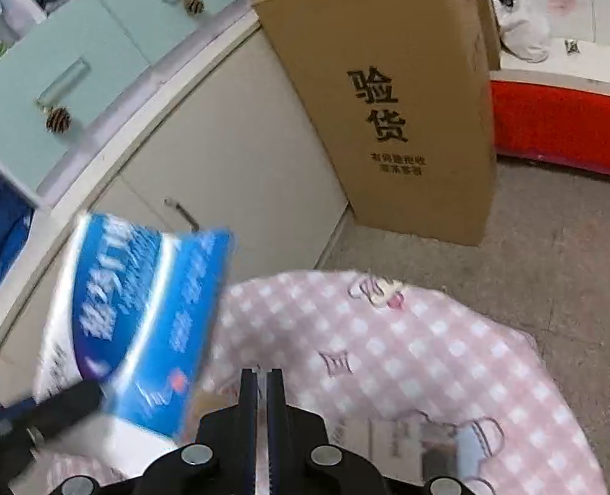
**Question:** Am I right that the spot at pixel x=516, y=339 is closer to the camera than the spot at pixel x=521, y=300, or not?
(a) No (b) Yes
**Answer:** b

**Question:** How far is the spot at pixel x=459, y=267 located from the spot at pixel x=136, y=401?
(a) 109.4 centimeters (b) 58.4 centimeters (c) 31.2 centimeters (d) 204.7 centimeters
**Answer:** a

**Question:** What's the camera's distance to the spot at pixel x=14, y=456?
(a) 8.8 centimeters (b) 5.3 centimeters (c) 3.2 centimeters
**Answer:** a

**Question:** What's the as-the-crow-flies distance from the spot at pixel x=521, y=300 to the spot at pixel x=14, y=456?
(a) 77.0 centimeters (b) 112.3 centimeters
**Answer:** b

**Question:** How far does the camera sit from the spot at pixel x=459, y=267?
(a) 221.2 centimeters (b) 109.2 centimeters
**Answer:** b

